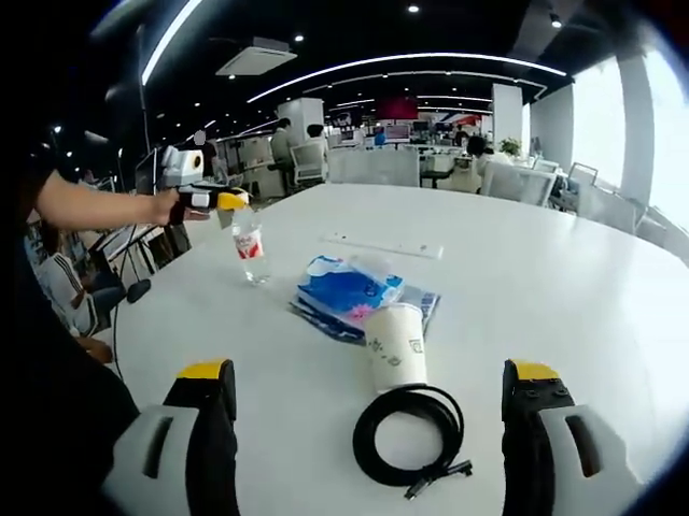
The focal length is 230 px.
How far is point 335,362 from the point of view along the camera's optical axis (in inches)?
10.45

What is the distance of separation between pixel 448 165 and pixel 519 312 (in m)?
3.027

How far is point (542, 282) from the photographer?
35.2cm

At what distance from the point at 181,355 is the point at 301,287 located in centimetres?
24.5

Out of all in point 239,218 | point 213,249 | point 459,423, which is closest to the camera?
point 459,423

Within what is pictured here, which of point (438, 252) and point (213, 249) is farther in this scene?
point (213, 249)

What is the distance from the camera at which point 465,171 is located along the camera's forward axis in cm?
275.6

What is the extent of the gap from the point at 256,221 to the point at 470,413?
1.403 feet

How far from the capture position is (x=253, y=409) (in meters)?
0.203

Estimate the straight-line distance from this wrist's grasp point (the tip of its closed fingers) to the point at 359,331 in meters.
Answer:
0.164

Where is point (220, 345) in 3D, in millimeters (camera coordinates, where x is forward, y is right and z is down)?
(287, -220, 131)

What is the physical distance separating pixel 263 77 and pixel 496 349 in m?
5.245

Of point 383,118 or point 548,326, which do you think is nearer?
point 548,326

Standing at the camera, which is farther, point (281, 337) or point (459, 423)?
point (281, 337)

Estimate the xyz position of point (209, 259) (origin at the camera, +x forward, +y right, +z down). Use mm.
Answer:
(540, -430, -6)

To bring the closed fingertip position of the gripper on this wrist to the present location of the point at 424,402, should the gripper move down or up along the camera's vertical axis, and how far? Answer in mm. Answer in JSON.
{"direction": "down", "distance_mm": 92}

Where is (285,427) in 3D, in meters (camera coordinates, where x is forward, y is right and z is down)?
(0.187, -0.081, 0.178)

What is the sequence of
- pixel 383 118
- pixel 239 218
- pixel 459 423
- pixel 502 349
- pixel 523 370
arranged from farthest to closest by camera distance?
pixel 383 118, pixel 239 218, pixel 502 349, pixel 459 423, pixel 523 370

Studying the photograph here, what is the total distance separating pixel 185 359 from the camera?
25.4 centimetres

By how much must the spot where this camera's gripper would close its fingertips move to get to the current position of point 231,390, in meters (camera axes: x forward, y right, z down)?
(-0.049, -0.070, 0.004)

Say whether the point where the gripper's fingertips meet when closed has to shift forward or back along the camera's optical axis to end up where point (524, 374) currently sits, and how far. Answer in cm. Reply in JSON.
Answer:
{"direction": "back", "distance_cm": 5.3}

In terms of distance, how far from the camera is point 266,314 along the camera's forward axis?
0.348 metres

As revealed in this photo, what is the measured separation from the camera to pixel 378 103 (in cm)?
276.3

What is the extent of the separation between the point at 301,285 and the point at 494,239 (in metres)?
0.480

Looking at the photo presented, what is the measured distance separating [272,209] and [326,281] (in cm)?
69.1

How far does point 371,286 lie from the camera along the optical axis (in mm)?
305

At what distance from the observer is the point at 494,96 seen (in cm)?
332.2
